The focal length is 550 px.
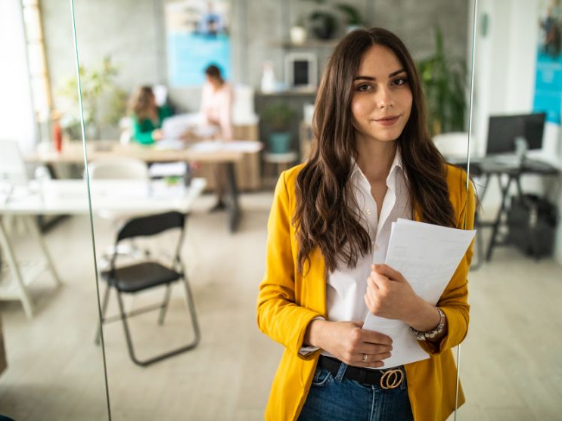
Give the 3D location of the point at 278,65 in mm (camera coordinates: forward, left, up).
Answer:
(6470, 27, 1725)

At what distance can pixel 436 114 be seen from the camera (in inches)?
87.7

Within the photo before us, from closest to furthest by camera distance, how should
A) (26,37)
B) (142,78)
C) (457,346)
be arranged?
(457,346)
(26,37)
(142,78)

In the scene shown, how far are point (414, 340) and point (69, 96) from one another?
2389 millimetres

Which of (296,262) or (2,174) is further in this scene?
(2,174)

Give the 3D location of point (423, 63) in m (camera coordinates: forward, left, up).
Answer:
(2.55, -0.67, 0.69)

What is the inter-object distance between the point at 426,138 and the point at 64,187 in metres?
2.59

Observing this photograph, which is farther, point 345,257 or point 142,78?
point 142,78

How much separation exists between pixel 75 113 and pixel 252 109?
320cm

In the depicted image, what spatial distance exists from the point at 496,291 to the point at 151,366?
166 centimetres

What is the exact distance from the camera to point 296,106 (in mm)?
6297

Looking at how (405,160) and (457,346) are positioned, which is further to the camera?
(457,346)

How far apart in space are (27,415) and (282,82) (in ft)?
17.2

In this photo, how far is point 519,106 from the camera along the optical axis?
12.7 ft

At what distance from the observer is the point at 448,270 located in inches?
40.1

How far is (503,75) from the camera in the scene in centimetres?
365

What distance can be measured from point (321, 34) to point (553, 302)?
15.4 ft

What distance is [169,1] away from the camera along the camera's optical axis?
5.72 meters

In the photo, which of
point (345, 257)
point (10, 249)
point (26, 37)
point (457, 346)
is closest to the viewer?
point (345, 257)

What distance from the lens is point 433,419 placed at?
1.17 m

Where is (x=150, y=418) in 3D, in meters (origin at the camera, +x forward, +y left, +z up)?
(2.01, 0.47, -0.76)

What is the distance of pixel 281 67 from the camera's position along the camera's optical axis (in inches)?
256

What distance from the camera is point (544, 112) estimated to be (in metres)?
3.54
